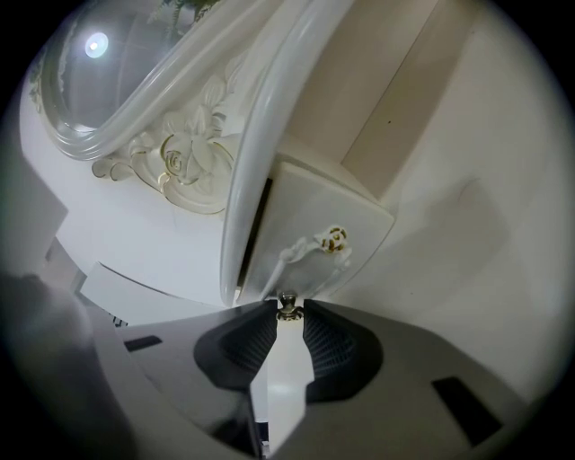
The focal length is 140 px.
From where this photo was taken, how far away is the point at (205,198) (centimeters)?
17.2 cm
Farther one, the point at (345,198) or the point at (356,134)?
The point at (356,134)
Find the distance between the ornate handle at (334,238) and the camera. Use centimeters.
8.1 cm
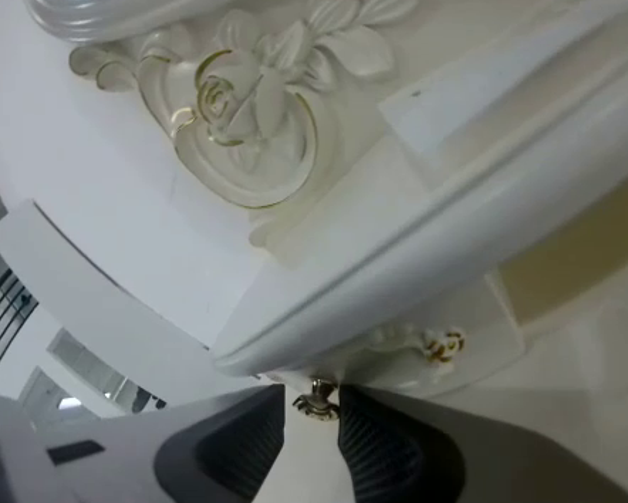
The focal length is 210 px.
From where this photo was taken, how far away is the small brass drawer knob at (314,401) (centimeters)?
9.4 cm
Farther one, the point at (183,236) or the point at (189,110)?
The point at (183,236)
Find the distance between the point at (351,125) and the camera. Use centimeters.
12.7 cm
